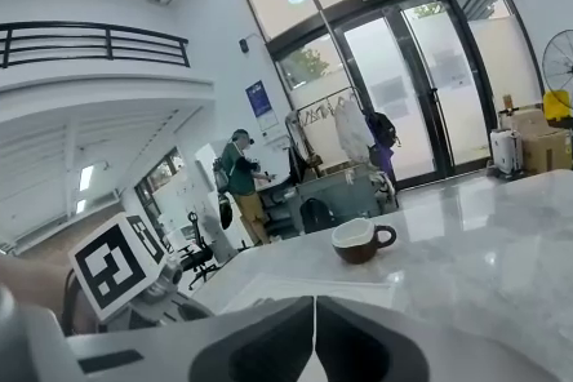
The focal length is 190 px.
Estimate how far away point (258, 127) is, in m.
2.610
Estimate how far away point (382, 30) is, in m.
1.969
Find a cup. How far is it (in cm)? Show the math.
Pixel: (355, 239)
Endpoints: (337, 251), (388, 226)
Size in pixels = sqrt((388 - 337)^2 + (251 - 226)^2) = 57 px
True size ≈ 11.8 cm
Depth = focal length * true size / size in pixels = 190 * 11.8 / 57 = 39.3 cm
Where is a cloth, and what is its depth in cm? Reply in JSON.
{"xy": [355, 138], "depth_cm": 221.9}
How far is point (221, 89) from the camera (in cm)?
255.1
